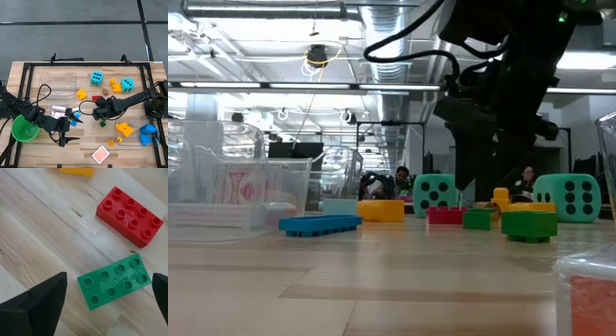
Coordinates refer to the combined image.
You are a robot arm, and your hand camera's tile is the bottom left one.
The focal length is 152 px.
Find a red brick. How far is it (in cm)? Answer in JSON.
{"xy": [129, 216], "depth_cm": 15.5}
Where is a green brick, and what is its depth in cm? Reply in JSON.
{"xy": [113, 286], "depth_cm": 13.6}
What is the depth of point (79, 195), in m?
0.175
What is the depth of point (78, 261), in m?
0.160
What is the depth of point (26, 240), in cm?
16.0
